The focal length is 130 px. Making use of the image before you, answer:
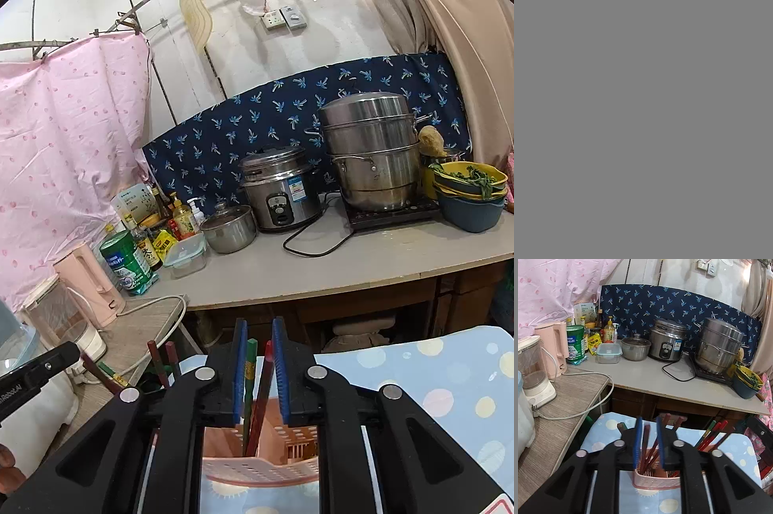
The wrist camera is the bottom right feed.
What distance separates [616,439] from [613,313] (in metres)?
0.98

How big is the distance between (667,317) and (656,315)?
90mm

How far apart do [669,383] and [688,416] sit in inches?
26.03

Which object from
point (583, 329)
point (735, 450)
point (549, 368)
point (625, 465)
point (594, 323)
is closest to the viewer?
point (625, 465)

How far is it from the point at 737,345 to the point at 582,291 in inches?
42.17

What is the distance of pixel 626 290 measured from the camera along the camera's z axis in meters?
0.78

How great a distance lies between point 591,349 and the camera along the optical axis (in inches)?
30.15

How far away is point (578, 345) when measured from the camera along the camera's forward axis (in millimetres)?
577

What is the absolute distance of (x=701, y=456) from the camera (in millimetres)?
66

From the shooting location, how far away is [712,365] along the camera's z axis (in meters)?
0.66

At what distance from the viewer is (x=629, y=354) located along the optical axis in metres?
0.74

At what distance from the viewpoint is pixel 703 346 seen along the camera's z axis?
666 mm

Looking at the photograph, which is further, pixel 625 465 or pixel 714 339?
pixel 714 339

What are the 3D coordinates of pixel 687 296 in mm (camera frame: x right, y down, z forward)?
(314, -680, 735)

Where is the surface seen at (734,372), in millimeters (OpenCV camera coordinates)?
(584, -93, 671)

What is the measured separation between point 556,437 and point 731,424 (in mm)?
1069

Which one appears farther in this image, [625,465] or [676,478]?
[676,478]

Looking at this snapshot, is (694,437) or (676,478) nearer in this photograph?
(676,478)

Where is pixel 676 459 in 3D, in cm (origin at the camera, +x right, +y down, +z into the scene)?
(1.9, 4.5, 6.7)

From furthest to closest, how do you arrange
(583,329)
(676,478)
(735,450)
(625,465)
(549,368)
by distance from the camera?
(583,329), (549,368), (735,450), (676,478), (625,465)

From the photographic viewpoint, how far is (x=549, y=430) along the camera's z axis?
275mm

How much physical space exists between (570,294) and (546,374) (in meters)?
0.56

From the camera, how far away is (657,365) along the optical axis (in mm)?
757
